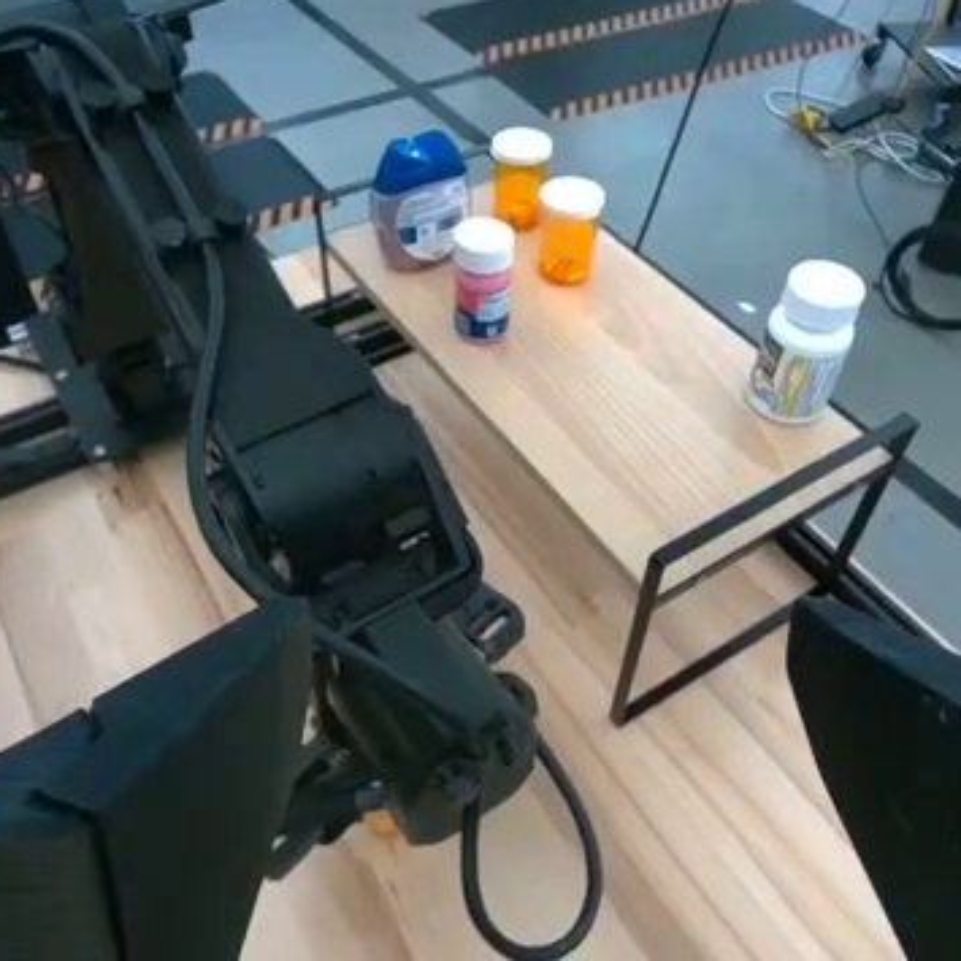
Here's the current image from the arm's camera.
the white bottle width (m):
0.05
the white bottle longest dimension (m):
0.10
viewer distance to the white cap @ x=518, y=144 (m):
0.67
